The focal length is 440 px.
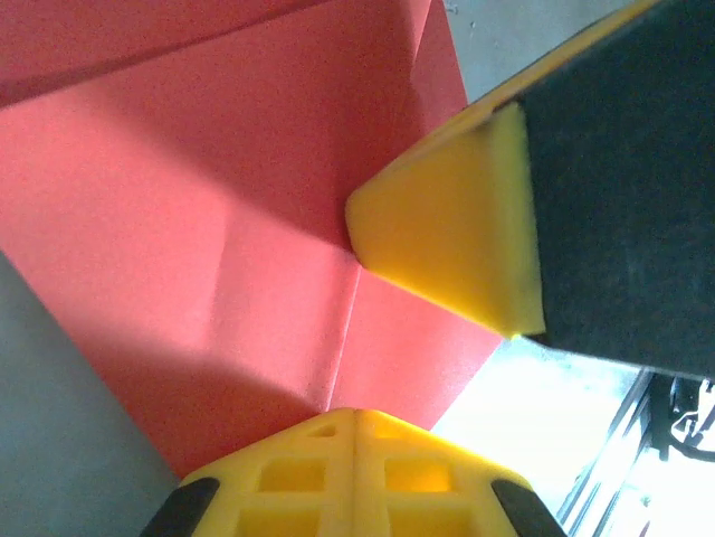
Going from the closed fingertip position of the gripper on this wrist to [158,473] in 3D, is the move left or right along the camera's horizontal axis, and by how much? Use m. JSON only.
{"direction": "left", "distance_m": 0.032}

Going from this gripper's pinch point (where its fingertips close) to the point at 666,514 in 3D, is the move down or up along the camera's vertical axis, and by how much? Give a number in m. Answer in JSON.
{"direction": "down", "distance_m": 0.144}

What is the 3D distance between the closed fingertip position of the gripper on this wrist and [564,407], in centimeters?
12.3

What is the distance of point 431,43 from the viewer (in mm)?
100

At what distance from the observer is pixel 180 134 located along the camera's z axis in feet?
0.213

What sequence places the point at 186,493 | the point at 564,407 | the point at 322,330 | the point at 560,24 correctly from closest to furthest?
the point at 186,493, the point at 322,330, the point at 560,24, the point at 564,407

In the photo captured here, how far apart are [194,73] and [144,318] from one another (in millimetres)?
37

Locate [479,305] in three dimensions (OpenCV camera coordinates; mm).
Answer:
(20, 5, 68)

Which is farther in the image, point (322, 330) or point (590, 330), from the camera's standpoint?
point (322, 330)

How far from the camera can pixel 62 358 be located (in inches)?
2.33

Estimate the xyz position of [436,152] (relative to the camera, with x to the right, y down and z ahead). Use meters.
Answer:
(0.013, -0.018, 0.064)

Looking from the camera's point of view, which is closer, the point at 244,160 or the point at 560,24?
the point at 244,160

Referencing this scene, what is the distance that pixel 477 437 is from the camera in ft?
0.442

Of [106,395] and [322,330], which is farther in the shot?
[322,330]

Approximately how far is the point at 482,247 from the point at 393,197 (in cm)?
1.8

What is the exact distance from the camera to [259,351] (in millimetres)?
78

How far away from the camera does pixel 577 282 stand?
2.38 inches

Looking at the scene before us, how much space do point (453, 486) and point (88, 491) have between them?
5.4 cm

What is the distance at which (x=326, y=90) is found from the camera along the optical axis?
82 mm

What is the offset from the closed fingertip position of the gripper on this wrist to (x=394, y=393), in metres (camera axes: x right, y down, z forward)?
(0.010, -0.006, 0.011)

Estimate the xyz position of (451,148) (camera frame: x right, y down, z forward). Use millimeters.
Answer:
(14, -17, 62)

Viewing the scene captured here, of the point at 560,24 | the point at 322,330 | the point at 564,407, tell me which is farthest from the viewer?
the point at 564,407

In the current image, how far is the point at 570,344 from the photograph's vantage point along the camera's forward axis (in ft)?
0.209

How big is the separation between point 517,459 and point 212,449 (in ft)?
0.397

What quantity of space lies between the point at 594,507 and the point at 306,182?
0.234 metres

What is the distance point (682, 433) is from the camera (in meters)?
0.284
